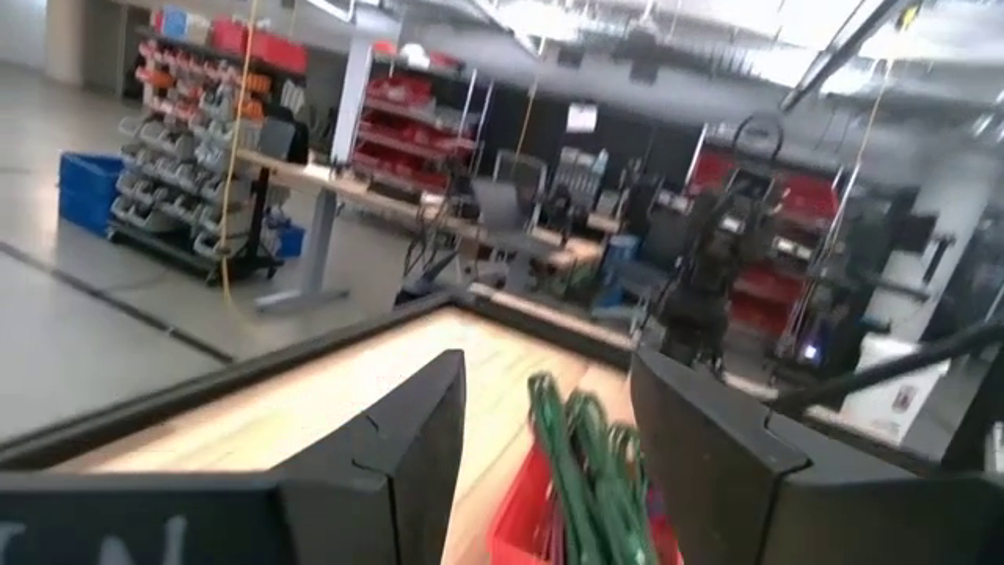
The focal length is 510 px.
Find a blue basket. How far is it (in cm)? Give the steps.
Location: (88, 171)
Endpoints: (76, 223), (93, 155)
Size in pixels = sqrt((93 - 76)**2 + (223 - 155)**2) = 70 px
True size ~ 45.3 cm
Depth = focal length * true size / size in pixels = 510 * 45.3 / 70 = 330.0 cm
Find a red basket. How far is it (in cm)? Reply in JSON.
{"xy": [521, 524], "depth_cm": 32.7}
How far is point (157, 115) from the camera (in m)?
3.050
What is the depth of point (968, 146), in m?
3.878
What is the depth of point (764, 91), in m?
4.514
